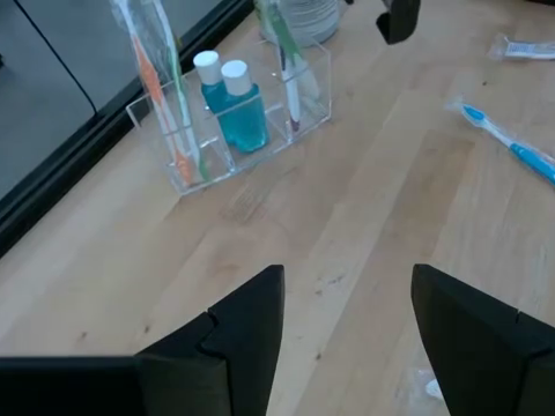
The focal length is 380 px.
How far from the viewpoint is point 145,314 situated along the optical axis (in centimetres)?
31.2

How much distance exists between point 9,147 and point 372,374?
193.7 cm

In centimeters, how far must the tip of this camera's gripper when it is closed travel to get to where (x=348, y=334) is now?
18.8

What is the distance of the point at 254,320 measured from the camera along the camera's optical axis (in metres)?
0.074

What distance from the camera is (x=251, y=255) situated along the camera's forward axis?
32.6 cm

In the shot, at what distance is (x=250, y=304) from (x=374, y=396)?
217 mm

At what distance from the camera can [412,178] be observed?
34.5 centimetres

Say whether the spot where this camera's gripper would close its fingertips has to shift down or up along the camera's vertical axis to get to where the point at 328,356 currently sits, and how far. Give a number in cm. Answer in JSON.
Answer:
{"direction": "down", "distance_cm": 8.9}

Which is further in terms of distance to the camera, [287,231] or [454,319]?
[287,231]

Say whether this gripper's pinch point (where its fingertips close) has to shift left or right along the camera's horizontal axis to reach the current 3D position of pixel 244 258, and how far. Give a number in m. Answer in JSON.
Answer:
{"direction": "left", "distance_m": 0.048}

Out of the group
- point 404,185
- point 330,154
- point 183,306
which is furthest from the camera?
point 330,154

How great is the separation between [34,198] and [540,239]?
46.1 centimetres

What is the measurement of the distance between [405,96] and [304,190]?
0.545 ft

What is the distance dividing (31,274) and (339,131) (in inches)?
12.52

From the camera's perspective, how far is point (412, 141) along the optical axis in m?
0.370

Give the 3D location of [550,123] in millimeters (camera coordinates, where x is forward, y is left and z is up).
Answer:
(357, -280, 87)

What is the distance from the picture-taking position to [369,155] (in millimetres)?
369

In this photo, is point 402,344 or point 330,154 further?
point 330,154

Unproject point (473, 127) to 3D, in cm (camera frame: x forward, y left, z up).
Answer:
(36.9, -20.2, 8.3)

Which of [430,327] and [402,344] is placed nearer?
[430,327]

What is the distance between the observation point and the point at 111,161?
41.3 centimetres

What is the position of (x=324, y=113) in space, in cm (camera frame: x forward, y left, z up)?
(40.9, -5.2, 10.3)

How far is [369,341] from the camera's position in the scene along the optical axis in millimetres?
272

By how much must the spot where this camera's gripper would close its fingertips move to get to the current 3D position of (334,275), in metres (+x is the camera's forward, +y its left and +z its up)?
(0.196, -0.027, -0.035)

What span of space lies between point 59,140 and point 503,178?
1802 millimetres

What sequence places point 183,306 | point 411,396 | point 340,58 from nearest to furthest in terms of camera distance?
1. point 411,396
2. point 183,306
3. point 340,58

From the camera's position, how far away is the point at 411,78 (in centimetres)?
42.2
